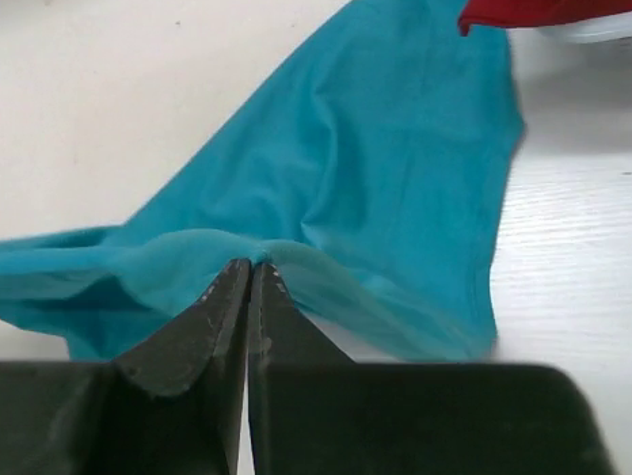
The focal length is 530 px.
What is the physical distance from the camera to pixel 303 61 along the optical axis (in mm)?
480

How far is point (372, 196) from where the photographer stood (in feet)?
1.387

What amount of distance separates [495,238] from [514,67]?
0.130 meters

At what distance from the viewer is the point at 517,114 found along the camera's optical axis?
0.392 meters

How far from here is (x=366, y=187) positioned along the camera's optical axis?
0.426 meters

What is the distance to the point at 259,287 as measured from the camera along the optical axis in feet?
0.395

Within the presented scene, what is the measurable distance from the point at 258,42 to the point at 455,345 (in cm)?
33.5

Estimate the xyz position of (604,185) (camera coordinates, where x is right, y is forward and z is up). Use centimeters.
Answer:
(18.8, 35.9, 3.4)

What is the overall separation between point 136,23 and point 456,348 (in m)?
0.496

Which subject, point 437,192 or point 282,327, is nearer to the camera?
point 282,327

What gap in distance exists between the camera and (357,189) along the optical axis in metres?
0.428

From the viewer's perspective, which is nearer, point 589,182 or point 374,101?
point 589,182

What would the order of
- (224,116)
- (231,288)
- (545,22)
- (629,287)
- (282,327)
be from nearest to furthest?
(282,327)
(231,288)
(545,22)
(629,287)
(224,116)

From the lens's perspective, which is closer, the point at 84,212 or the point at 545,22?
the point at 545,22

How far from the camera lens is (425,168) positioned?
0.411 m

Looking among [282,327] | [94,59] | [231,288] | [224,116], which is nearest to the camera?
[282,327]

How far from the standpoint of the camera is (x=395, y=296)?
1.229 ft

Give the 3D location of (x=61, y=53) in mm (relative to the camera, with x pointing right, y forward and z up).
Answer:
(-322, 638, 233)

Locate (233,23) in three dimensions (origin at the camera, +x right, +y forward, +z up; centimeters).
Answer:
(-8.4, 52.8, 21.8)

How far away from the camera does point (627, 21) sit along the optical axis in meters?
0.280

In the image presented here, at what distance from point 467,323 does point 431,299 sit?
2.9 cm

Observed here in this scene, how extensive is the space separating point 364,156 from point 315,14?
0.157m

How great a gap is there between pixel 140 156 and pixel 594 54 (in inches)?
16.23
